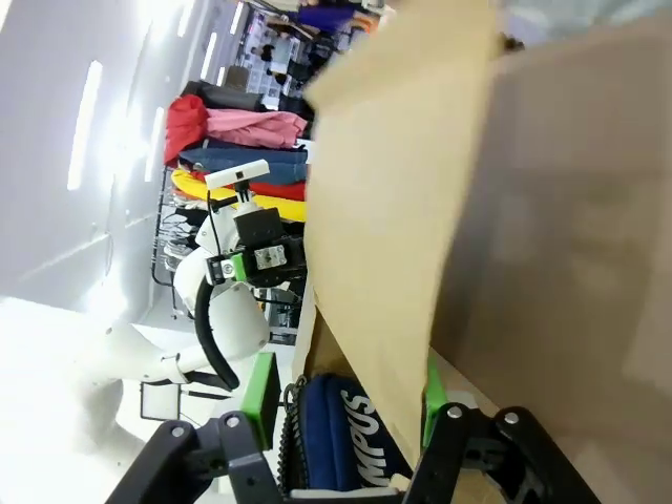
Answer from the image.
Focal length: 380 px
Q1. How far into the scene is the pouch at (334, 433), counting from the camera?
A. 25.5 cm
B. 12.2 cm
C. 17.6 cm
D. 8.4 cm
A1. A

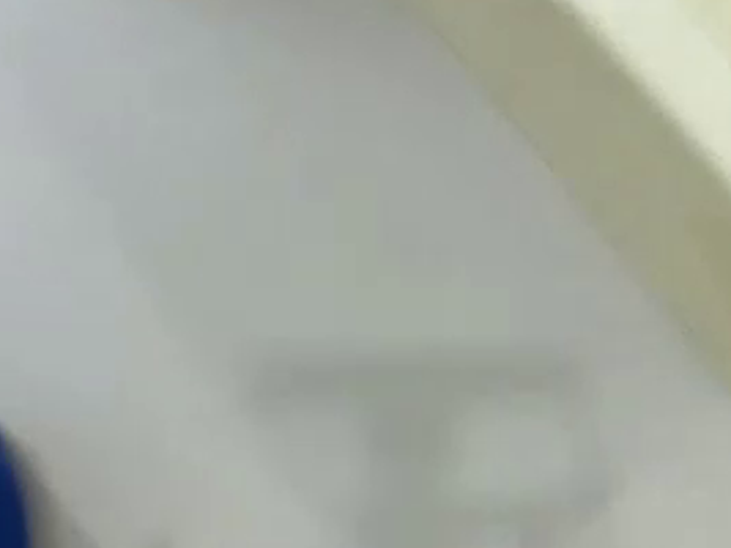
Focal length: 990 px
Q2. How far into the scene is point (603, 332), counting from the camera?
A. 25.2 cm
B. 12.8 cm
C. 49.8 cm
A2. A

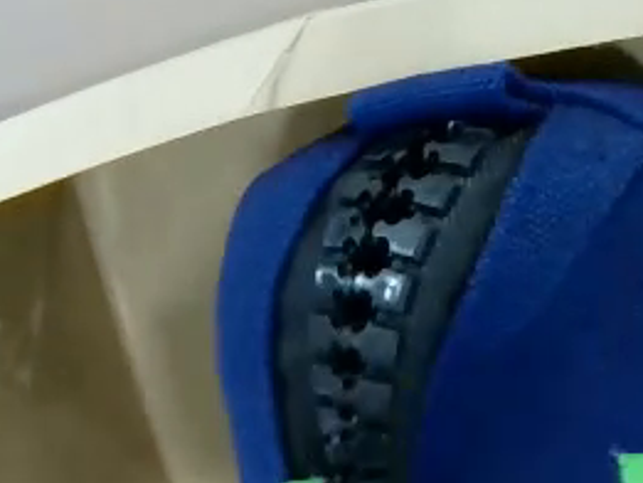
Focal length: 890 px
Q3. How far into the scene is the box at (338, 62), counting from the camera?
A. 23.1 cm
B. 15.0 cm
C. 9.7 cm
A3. B

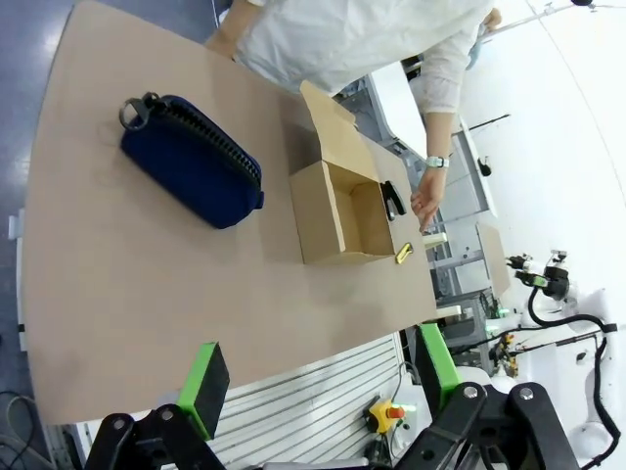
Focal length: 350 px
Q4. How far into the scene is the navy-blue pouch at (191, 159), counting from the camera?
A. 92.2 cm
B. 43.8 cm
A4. B

